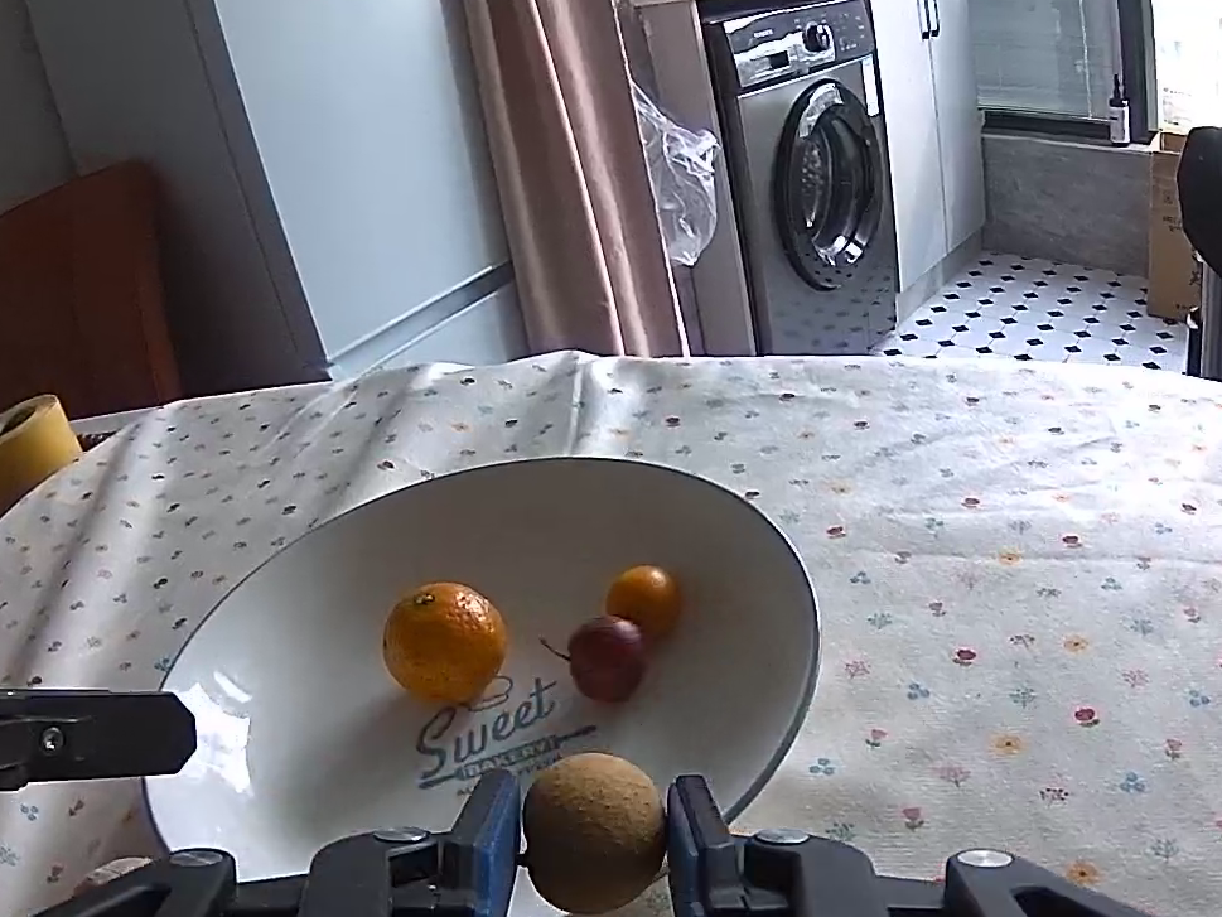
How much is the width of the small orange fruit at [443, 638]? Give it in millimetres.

39

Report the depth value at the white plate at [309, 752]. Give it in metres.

0.297

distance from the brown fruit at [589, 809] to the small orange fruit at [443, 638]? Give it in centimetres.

17.7

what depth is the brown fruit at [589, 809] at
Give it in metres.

0.122

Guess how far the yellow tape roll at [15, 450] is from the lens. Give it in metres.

0.531

